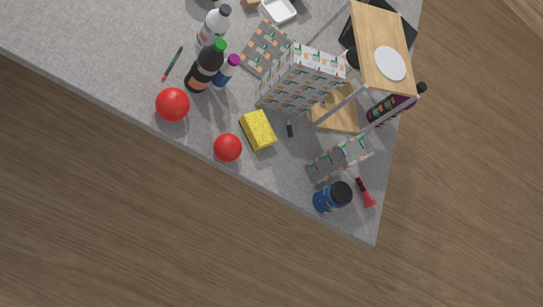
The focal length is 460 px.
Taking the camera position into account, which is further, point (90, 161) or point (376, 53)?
point (90, 161)

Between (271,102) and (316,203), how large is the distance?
0.977 feet

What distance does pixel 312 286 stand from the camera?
6.907ft

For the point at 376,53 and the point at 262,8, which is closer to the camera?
the point at 376,53

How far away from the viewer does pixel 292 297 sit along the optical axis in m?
2.040

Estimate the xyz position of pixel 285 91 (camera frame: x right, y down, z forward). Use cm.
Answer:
(3.7, -16.2, 118.9)

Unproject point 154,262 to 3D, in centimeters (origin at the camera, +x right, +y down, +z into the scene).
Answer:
(-46.6, 43.5, 182.2)

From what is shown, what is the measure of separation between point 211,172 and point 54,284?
0.773 metres

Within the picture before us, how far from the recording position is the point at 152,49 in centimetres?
117.2

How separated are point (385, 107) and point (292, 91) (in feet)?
1.114

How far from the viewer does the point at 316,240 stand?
2205 mm

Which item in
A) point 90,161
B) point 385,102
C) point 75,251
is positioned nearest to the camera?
point 385,102

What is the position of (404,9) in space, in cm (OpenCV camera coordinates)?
(50.6, -54.8, 174.3)

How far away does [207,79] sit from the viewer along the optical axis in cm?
112.7

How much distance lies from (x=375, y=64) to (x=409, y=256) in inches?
61.79

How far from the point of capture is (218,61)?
3.516 ft

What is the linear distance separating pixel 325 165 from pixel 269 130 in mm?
172

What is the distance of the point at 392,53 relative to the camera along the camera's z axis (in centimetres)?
119.6

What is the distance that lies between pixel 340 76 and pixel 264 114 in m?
0.225

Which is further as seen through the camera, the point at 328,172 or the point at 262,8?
the point at 262,8

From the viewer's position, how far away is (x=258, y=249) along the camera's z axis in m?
2.049

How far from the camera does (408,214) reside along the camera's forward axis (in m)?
2.540

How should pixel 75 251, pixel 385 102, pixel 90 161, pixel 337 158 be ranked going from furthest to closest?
pixel 90 161 → pixel 75 251 → pixel 385 102 → pixel 337 158
